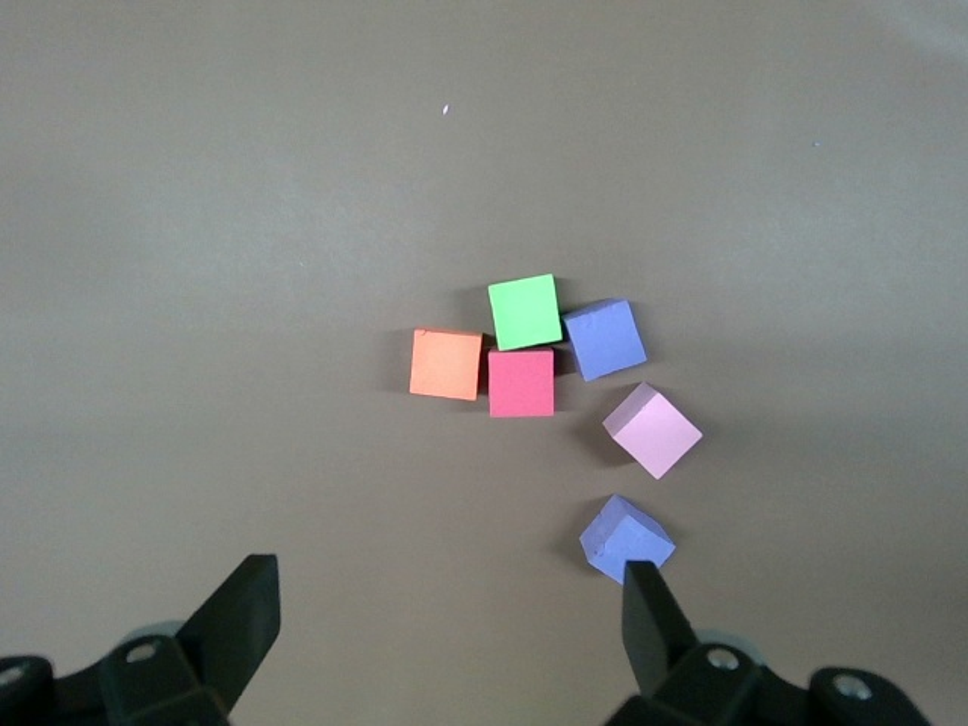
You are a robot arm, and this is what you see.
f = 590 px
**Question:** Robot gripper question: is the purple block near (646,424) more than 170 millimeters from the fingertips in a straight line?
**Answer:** yes

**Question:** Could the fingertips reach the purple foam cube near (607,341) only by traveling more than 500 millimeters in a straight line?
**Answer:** no

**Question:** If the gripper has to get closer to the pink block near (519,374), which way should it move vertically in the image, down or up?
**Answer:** up

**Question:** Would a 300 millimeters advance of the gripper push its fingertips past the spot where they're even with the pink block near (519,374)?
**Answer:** no

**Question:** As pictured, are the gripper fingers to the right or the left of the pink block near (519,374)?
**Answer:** left

